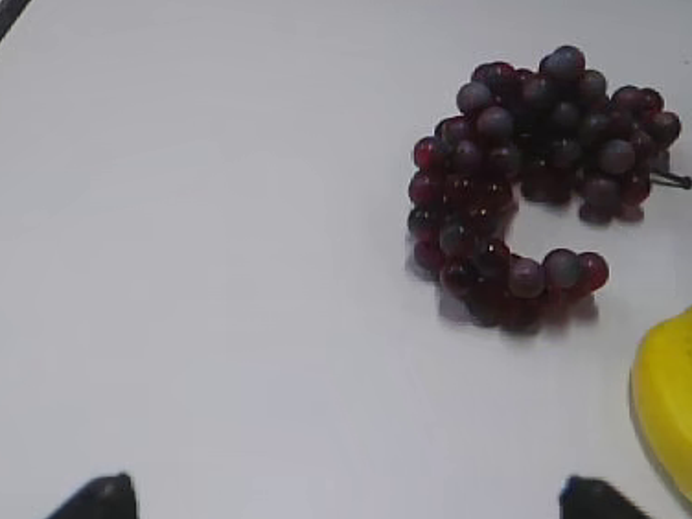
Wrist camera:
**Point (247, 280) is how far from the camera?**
Around 461 mm.

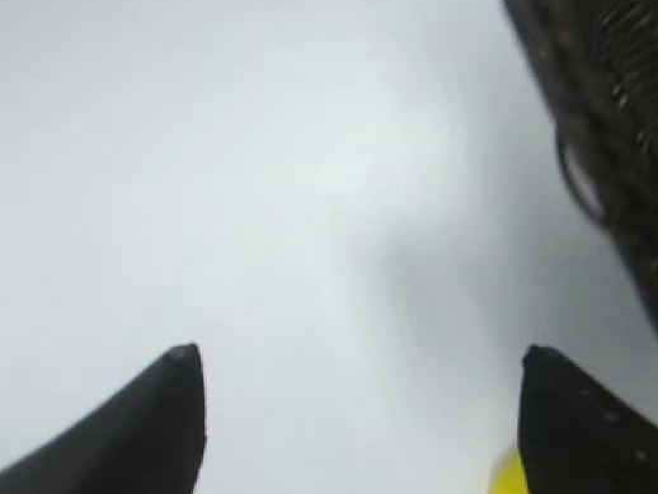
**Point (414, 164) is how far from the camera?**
Around 279 mm.

